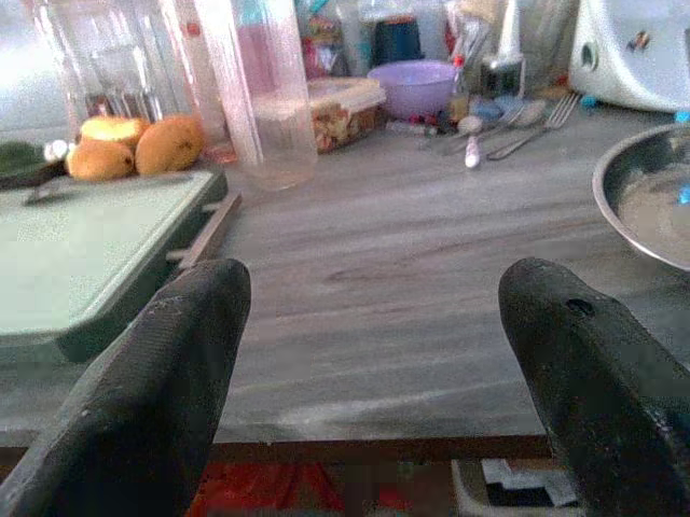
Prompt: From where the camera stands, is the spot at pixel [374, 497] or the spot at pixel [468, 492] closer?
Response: the spot at pixel [468, 492]

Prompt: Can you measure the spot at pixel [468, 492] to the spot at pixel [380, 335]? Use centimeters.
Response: 53.8 centimeters

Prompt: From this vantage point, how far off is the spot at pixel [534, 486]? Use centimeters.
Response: 61.0 centimeters

